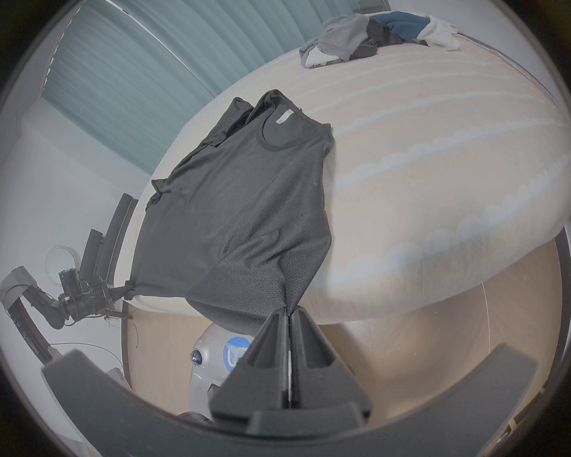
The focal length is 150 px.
Of the surface at (242, 198) and the surface at (333, 264), the shallower in depth is the surface at (333, 264).
The segment joining the surface at (253, 110) and the surface at (242, 243) has a length of 28cm.
The distance from the camera to the surface at (316, 176) is 13cm.
Of the surface at (242, 243) and the surface at (282, 128), the lower depth value goes to the surface at (242, 243).
Of the surface at (203, 135) and the surface at (253, 110), the lower depth value goes to the surface at (253, 110).
In the real scene, the surface at (242, 198) and the surface at (203, 135) are separated by 45cm, point to point.
Between the surface at (316, 176) and the surface at (282, 128), the distance is 12cm.
